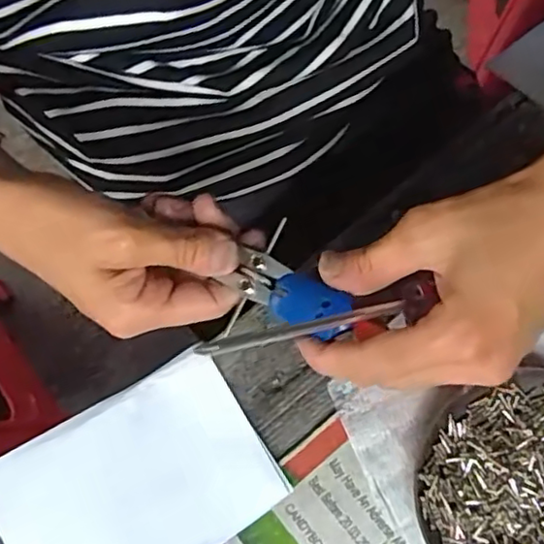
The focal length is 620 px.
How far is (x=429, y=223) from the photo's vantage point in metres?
0.24

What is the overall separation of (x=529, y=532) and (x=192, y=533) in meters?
0.17

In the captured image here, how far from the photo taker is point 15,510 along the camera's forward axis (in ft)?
1.06

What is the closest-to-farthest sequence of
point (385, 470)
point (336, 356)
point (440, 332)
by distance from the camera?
point (440, 332) → point (336, 356) → point (385, 470)

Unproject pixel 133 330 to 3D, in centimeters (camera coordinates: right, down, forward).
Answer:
(-6.0, 2.7, 28.4)

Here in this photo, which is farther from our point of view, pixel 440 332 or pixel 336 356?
pixel 336 356

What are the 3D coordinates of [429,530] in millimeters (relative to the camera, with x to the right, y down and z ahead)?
(77, 127, 292)

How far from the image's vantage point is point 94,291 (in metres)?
0.28

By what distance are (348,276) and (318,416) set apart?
0.319 feet

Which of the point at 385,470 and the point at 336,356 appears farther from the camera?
the point at 385,470

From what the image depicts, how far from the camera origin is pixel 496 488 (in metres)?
0.29

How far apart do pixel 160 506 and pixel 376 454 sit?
11.4 cm

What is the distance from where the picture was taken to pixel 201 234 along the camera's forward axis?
291 mm

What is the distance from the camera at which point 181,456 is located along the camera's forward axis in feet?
1.07

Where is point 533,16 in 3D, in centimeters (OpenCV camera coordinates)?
(30.6, -29.6, 69.7)

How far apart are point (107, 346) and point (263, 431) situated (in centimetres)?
67.5

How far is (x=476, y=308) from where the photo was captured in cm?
22.3

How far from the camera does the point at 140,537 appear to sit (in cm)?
31.7

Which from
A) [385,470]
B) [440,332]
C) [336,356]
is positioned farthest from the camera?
[385,470]

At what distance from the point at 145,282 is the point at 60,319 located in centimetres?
75.1

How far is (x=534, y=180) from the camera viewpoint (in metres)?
0.23

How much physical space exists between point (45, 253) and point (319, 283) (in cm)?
11.7
